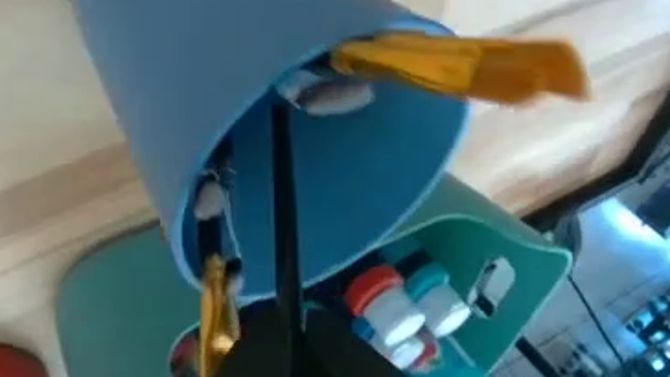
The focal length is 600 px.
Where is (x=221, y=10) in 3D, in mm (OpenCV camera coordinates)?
(-26, -40, 135)

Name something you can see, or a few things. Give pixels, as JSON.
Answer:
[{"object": "thin dark paintbrush", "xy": [282, 206]}]

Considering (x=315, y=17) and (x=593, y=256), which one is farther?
(x=593, y=256)

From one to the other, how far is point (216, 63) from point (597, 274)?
4225 mm

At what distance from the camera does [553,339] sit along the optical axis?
3.658 metres

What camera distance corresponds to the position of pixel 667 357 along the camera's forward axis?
154.36 inches

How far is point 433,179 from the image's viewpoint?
7.16 inches

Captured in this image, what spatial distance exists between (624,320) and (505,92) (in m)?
4.442

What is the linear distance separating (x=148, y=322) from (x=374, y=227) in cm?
12.3

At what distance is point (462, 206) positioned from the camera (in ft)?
1.067

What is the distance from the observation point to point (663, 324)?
13.113 ft

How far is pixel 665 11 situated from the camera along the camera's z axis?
1.579 feet

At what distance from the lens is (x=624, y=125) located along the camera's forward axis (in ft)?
1.937

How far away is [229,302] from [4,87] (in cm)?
13.5

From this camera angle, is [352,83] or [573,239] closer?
[352,83]

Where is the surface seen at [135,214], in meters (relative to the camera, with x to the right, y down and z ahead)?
(-0.102, 0.013, 0.293)

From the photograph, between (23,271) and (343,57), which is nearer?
(343,57)

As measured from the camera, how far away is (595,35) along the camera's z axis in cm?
44.3
